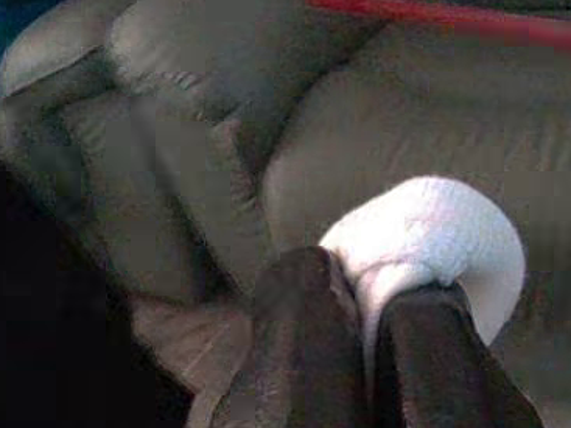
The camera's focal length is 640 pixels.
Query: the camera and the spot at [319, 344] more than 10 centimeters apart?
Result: No.
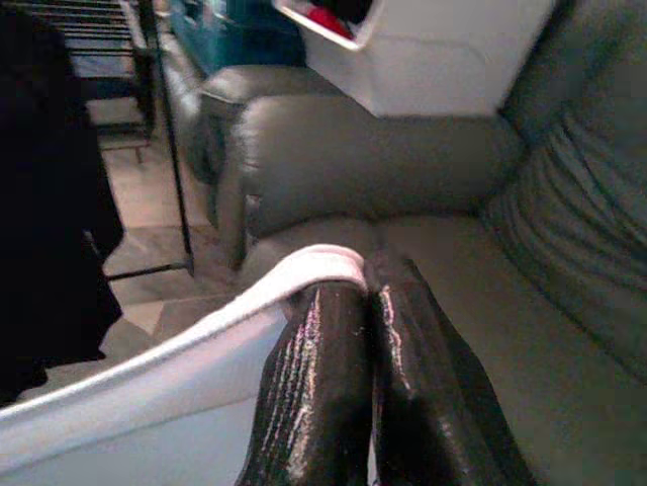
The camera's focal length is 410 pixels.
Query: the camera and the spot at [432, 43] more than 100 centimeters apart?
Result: No.
